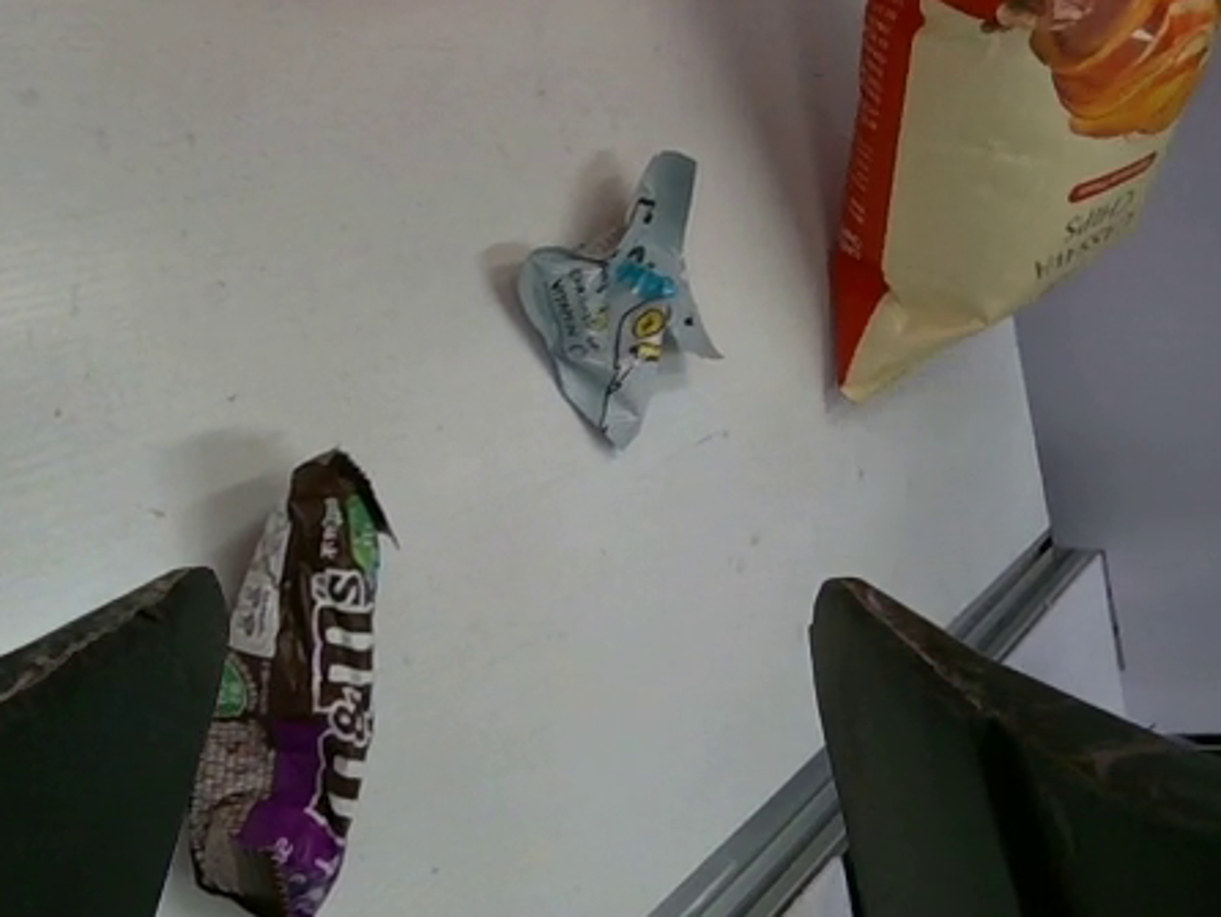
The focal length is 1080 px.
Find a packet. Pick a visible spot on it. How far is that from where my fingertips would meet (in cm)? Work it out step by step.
Where the fingertips would meet: at (512, 599), depth: about 14.9 cm
Packet: at (1044, 15), depth: about 39.3 cm
Forward = object depth - fingertip depth = 39.3 - 14.9 = 24.4 cm
Right of the fingertips: about 18.7 cm
Down from the fingertips: about -18.8 cm
Distance = sqrt(forward^2 + right^2 + down^2) = sqrt(24.4^2 + 18.7^2 + (-18.8)^2) = 36.0 cm
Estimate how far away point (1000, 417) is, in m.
0.665
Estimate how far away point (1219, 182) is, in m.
0.645
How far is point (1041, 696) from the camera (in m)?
0.098
